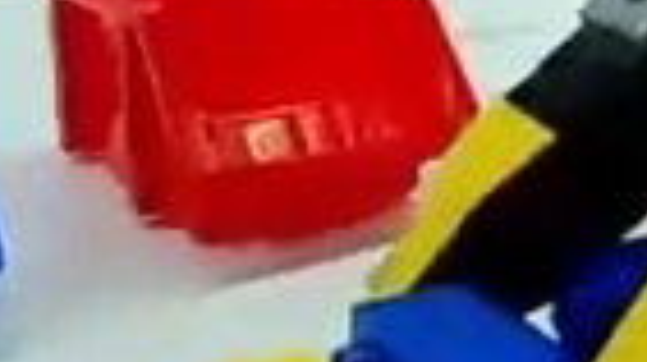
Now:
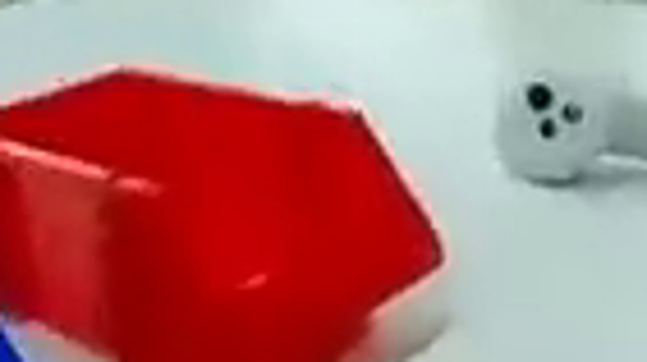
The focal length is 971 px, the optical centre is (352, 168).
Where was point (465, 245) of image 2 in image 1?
hidden
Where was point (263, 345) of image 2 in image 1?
[260, 189]
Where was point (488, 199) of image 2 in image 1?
hidden
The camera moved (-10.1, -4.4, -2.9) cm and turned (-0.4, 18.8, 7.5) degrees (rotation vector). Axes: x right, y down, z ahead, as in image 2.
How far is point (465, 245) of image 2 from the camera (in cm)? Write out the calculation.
Same point in image 1: hidden, so can't triangulate
Depth by eye: about 44.3 cm
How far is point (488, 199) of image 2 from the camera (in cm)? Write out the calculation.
Same point in image 1: hidden, so can't triangulate
Depth by eye: about 49.5 cm
